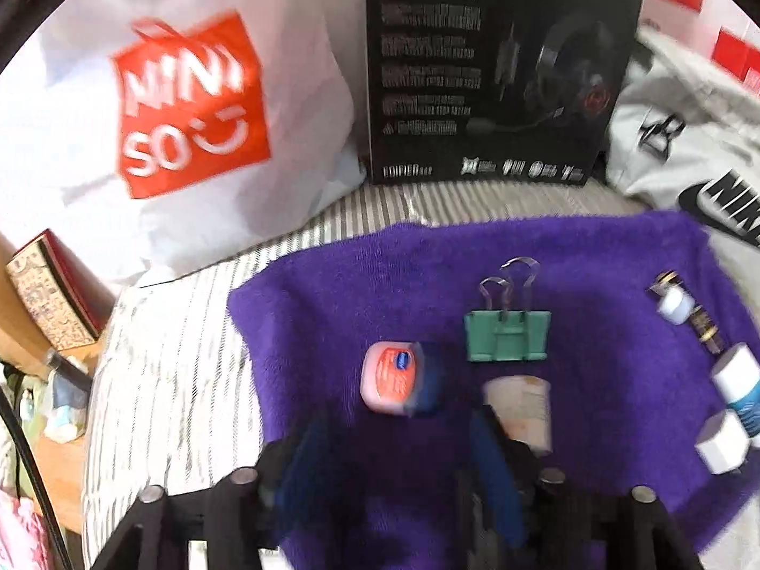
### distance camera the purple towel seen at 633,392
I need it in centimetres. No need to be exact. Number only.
15

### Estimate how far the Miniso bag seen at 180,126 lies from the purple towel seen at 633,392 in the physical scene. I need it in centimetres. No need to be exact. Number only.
28

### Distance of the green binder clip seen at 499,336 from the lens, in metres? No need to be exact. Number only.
0.16

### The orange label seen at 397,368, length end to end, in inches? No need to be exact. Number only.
1

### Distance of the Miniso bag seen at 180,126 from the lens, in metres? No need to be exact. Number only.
0.10

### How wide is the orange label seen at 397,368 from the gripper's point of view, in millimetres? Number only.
17

